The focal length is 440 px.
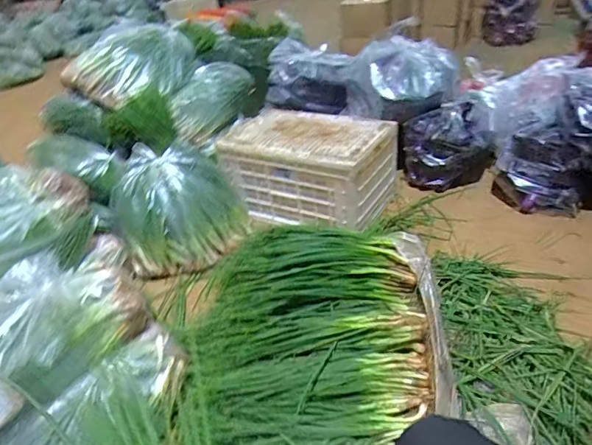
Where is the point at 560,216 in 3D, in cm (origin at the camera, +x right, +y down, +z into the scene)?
(84.6, -1.8, 141.7)

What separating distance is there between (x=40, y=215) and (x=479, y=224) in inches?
51.51

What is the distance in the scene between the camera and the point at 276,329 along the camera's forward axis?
0.962 m

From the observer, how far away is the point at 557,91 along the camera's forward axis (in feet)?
4.723

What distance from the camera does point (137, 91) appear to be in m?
1.442

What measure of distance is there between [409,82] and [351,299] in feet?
3.119

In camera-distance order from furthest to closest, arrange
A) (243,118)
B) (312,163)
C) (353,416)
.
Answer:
(243,118) → (312,163) → (353,416)

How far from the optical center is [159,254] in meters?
1.381

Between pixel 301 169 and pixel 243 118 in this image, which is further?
pixel 243 118

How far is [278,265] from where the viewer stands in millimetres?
1005

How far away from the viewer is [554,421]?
849 millimetres

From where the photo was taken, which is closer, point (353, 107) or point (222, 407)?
point (222, 407)

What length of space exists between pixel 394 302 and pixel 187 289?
2.295 ft

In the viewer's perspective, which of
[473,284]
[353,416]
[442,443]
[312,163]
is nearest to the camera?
[442,443]

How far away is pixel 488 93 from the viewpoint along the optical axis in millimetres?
1741

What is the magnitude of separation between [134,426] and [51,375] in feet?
0.639

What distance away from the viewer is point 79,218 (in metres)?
1.291

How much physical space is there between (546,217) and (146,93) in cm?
136.4

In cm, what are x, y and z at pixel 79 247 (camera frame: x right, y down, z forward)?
(-61.8, 7.3, 126.8)

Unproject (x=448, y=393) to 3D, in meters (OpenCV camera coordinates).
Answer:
(0.310, 0.346, 0.900)

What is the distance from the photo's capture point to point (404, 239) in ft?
3.523

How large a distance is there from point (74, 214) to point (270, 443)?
0.856 m

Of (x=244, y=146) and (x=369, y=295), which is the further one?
(x=244, y=146)
